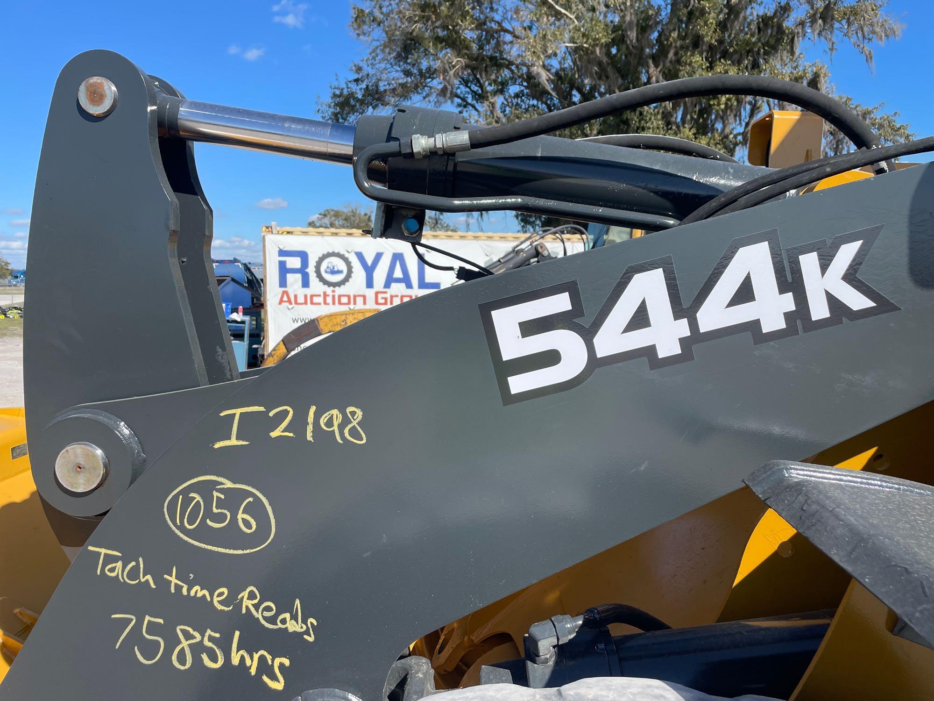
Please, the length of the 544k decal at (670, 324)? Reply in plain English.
Around 63 cm, longest side.
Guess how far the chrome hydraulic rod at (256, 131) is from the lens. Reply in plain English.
That's 169 cm.
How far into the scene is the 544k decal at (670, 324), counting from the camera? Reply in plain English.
The depth is 141 cm.
